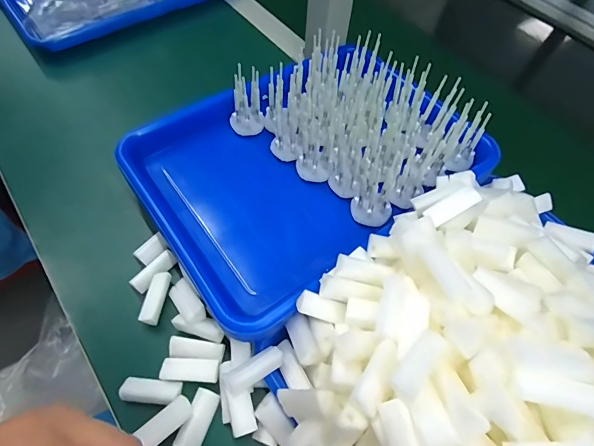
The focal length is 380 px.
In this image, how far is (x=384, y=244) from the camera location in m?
0.303

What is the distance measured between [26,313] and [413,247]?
1.246m

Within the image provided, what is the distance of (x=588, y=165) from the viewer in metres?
1.407

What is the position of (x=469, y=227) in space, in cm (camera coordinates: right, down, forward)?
(14.9, 0.4, 33.1)

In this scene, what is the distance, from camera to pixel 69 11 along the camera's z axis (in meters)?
0.547

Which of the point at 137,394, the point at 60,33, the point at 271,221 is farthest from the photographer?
the point at 60,33

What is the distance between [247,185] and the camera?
16.24 inches

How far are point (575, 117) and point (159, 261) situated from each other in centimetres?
146.1

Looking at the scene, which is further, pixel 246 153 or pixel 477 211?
pixel 246 153

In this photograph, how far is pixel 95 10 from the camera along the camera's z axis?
55.9cm

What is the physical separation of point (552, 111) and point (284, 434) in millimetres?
1465

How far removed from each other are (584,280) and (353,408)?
0.614 ft

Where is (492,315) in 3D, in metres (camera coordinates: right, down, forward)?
(0.132, 0.062, 0.258)

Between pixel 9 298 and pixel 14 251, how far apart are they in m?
0.293

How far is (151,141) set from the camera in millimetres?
405

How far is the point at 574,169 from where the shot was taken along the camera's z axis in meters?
1.432

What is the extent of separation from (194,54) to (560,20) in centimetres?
95.2

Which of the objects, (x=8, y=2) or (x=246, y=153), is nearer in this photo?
(x=246, y=153)

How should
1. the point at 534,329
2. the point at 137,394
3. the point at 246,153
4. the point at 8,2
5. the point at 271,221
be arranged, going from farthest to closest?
the point at 8,2, the point at 246,153, the point at 271,221, the point at 137,394, the point at 534,329

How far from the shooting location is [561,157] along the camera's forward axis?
56.14 inches

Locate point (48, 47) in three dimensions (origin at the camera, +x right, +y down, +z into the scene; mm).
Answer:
(-346, -245, 531)

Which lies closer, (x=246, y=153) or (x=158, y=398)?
(x=158, y=398)

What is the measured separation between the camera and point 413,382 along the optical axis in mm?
228
